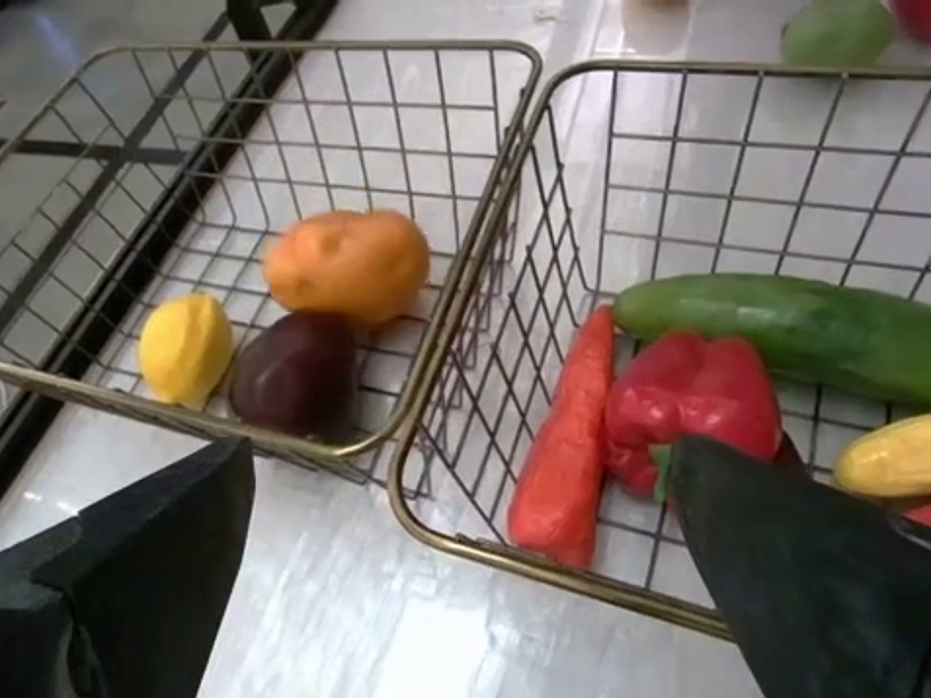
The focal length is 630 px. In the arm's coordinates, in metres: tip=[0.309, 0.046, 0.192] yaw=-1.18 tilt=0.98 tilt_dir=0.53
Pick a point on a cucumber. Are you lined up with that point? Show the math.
Cucumber: pixel (836, 336)
Spot straight below the gripper: (520, 671)
Error right in the image ≈ 0.154 m
Error up in the image ≈ 0.122 m
Image right, in the arm's axes = (cos(yaw), sin(yaw)) = (cos(-1.18), sin(-1.18)) = (0.381, -0.925)
Image up, in the arm's axes = (-sin(yaw), cos(yaw)) = (0.925, 0.381)
Move = error right × image right + error up × image up = 0.154 × (0.381, -0.925) + 0.122 × (0.925, 0.381) = (0.172, -0.096) m
New position = tip + move = (0.309, 0.046) + (0.172, -0.096) = (0.481, -0.050) m
Length of the move = √(0.172² + (-0.096)²) = 0.197 m
Lined up (within 0.02 m)? 0.197 ≥ 0.02, so no
